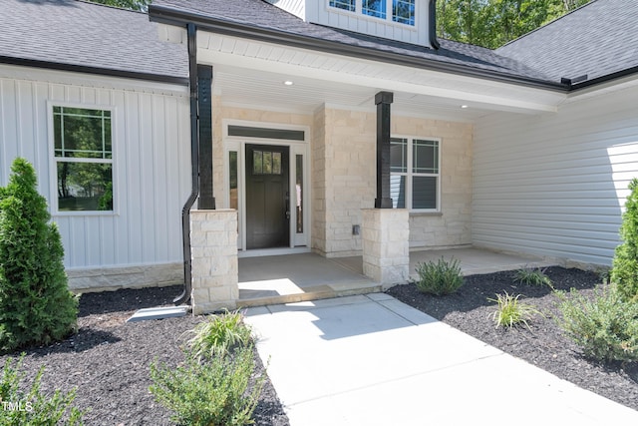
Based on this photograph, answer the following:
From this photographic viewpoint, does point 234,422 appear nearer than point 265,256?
Yes

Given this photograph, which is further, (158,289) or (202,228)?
(158,289)

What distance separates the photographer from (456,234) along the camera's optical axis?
757 cm

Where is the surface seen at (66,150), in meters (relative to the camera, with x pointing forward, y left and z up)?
(4.32, 3.44, 0.85)

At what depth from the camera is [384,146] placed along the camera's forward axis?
4660 mm

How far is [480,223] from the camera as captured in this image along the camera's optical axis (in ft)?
24.7

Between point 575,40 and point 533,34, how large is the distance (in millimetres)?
2008

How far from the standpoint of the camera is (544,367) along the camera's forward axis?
8.46 feet

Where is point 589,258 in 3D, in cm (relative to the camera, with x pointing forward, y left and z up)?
(546, -466, -79)

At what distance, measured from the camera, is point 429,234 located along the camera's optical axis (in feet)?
23.9

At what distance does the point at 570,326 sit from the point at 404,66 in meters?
3.39

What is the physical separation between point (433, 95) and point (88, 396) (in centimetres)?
525

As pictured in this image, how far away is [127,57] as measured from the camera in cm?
460

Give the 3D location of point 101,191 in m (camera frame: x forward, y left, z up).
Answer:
(4.50, 3.09, 0.31)

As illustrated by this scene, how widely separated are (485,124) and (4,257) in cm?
831

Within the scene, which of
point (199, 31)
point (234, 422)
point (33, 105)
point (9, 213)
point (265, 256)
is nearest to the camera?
point (234, 422)

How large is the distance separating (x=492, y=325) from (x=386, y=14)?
210 inches

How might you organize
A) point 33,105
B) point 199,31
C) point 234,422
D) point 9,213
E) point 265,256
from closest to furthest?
point 234,422
point 9,213
point 199,31
point 33,105
point 265,256

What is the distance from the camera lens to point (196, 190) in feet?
12.1

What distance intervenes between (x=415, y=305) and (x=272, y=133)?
4.33 meters

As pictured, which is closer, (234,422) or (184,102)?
(234,422)

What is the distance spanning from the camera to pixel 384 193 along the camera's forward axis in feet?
15.3

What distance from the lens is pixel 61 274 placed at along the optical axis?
292cm
